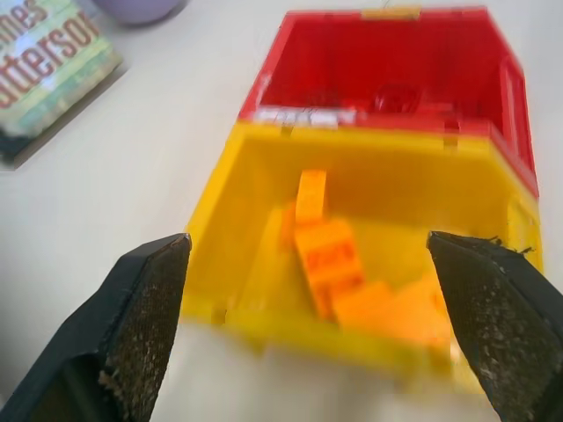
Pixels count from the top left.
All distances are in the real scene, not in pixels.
The distance of pixel 111,54 from pixel 353,351 is about 15.8 in.
Checking pixel 111,54 against pixel 394,221, the one with less depth is pixel 394,221.
The scene depth at pixel 312,167 is 8.0 in.
The direct distance between pixel 152,356 and pixel 312,167 works out to 5.9 in.
The camera is separated from pixel 513,229 by 6.7 in.
The camera is separated from pixel 353,351 by 5.0 in.
Pixel 513,229 lies at a distance from pixel 394,221 of about 2.6 in.
Comparing pixel 152,356 with pixel 367,29, the nearer to the camera is pixel 152,356.
